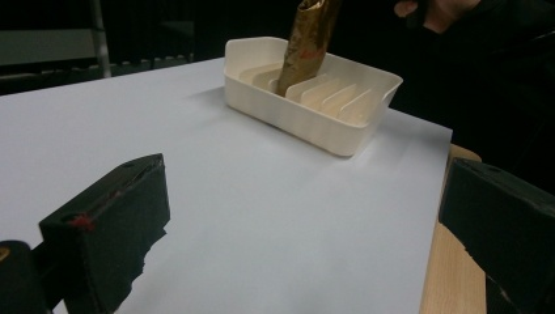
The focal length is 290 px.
Give the depth of the point at [410, 230] relative to the camera. [mm]
~274 millimeters

camera to the point at [323, 17] distance pls
[mm]
~356 millimeters

The point at [0, 207] or the point at [88, 17], which one's closer?
the point at [0, 207]

Is the point at [156, 179] less than 60 millimeters out from the lens?
no

